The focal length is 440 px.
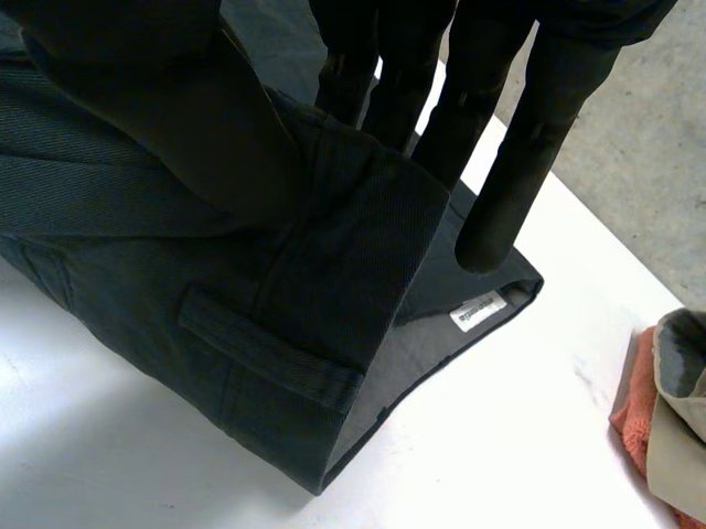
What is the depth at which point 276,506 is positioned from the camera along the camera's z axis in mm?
172

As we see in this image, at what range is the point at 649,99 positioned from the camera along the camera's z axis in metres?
0.58

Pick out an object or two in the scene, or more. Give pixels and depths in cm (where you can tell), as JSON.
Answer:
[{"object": "turned-over waistband", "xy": [332, 220]}, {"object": "white label", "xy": [480, 312], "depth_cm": 32.1}]

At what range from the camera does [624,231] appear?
642mm

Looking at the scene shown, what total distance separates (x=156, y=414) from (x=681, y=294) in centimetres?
71.9

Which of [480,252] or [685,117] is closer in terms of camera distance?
[480,252]

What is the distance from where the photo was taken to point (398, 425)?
22.8cm

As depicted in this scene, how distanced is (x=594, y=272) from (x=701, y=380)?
0.714 feet

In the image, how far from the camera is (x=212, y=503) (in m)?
0.16

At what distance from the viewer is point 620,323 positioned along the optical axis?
0.45 metres

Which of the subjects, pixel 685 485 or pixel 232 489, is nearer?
pixel 232 489

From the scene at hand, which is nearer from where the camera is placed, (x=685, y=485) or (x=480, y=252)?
(x=480, y=252)

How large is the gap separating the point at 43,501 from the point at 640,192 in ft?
2.38

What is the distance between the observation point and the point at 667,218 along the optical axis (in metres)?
0.61

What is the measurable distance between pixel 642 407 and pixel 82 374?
1.151 ft

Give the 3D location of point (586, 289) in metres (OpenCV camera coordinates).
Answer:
(0.252, 0.030, 0.459)

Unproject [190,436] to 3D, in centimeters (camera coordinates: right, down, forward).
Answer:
(-6.3, 7.0, 17.1)

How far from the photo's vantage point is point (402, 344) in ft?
0.86
